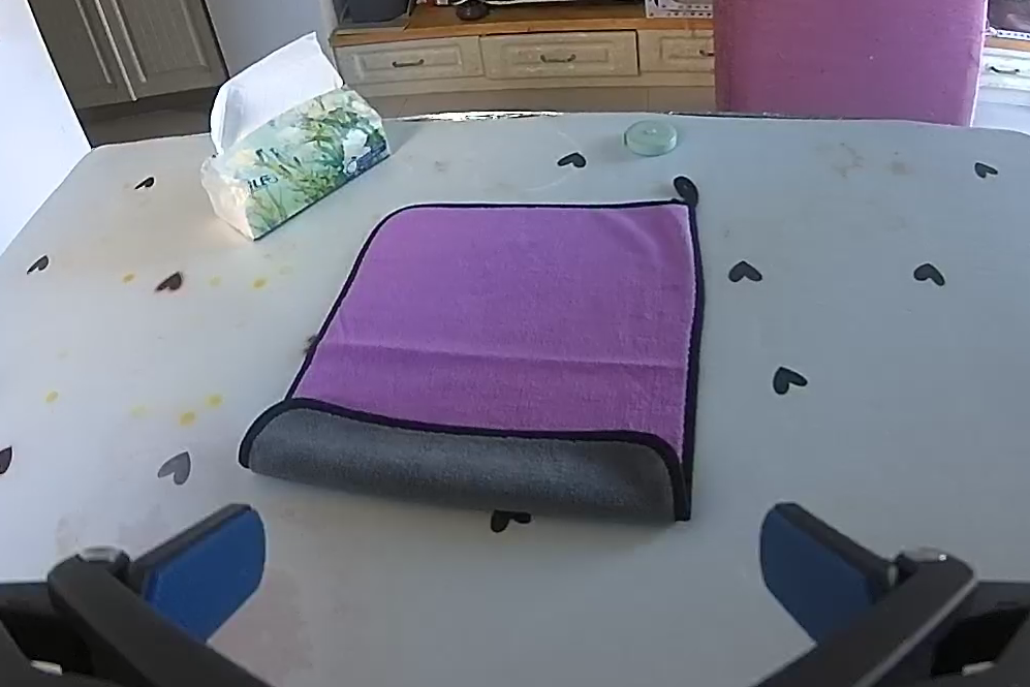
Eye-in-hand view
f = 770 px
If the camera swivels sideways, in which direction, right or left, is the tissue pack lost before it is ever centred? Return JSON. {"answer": "right"}
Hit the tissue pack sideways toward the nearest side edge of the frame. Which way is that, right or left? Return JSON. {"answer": "left"}
